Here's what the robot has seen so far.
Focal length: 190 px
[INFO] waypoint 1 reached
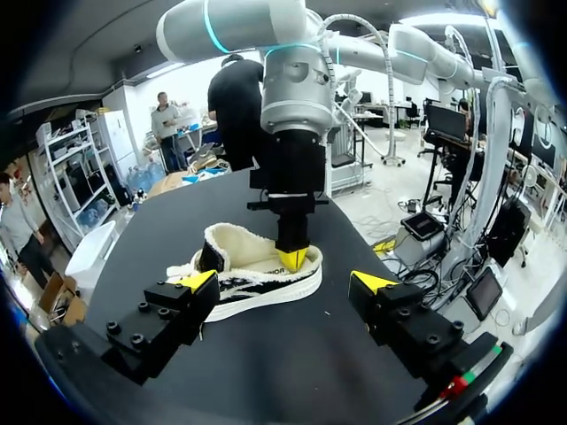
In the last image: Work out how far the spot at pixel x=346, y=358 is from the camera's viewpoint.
Approx. 0.168 m
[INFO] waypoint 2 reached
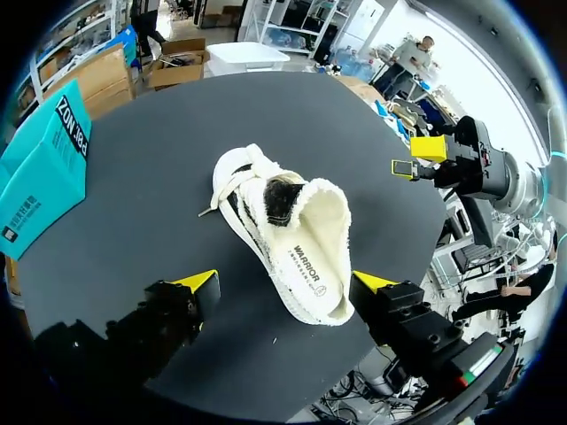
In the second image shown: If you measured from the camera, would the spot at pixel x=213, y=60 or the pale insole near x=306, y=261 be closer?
The pale insole near x=306, y=261
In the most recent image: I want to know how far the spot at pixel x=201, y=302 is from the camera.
Approx. 0.076 m
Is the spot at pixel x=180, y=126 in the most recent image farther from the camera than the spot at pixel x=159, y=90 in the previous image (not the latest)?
No
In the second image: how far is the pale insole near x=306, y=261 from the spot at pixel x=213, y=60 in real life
Approx. 0.945 m
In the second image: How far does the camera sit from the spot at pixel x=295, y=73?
Approx. 0.513 m
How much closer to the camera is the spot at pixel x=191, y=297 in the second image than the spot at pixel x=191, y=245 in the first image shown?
0.319 m
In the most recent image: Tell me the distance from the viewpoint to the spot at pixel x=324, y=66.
Approx. 1.435 m
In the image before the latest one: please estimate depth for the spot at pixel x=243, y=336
Approx. 0.212 m
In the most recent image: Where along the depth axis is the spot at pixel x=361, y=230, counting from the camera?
Approx. 0.299 m
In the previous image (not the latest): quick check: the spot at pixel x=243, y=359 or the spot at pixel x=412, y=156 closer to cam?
The spot at pixel x=243, y=359
